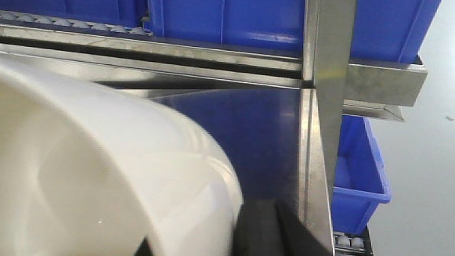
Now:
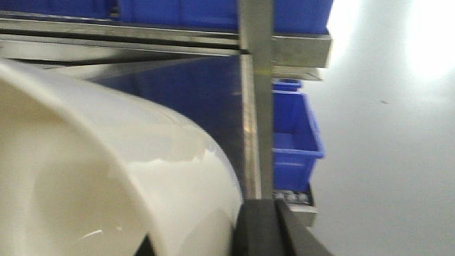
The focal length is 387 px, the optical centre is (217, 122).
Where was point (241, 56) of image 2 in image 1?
[303, 90]
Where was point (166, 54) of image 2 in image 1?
[205, 80]
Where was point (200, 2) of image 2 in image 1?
[252, 16]
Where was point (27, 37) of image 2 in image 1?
[39, 51]
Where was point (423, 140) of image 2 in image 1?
out of view
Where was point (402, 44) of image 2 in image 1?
out of view
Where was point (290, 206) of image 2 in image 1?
[340, 249]
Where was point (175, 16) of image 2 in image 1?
[220, 31]
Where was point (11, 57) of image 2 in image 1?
hidden
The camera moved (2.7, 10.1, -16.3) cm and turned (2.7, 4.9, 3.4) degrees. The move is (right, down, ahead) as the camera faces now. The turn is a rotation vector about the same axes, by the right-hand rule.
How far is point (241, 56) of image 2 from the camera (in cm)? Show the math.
Match in image 1: (303, 90)
Lens distortion: small
With the camera's turn undone = (303, 90) rotated by (-2.7, -4.9, -3.4) degrees = (267, 105)
Disparity in y = 105 - 56 = 49 px
Pixels from centre = 105 - 122 = -17 px
Depth = (focal length · move down - pixels from centre · move ahead) / disparity = (387 · 10.1 - (-17) · (-16.3)) / 49 = (3908.7 - 277.1) / 49 = 3631.6 / 49 = 74.1 cm
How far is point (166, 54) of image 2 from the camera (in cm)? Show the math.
Match in image 1: (205, 80)
Lens distortion: small
With the camera's turn undone = (205, 80) rotated by (-2.7, -4.9, -3.4) degrees = (170, 100)
Disparity in y = 100 - 54 = 46 px
Pixels from centre = 100 - 122 = -22 px
Depth = (focal length · move down - pixels from centre · move ahead) / disparity = (387 · 10.1 - (-22) · (-16.3)) / 46 = (3908.7 - 358.6) / 46 = 3550.1 / 46 = 77.2 cm
